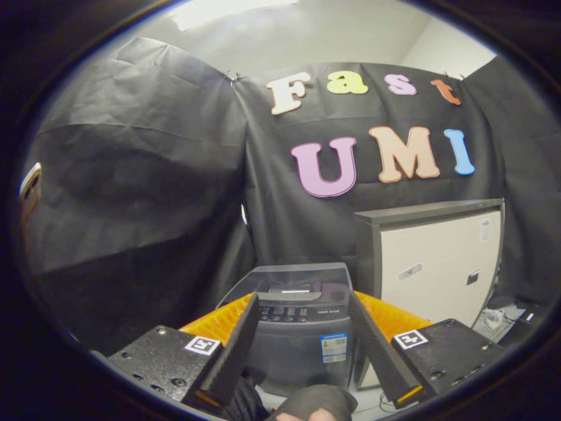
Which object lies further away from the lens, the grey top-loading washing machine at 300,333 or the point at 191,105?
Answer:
The point at 191,105.
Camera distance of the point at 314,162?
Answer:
Approximately 26.1 centimetres.
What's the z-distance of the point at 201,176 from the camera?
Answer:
Approximately 21.1 centimetres.
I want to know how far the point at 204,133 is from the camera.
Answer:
Approximately 21.7 centimetres.
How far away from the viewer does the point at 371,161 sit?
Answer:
Approximately 23.7 centimetres.
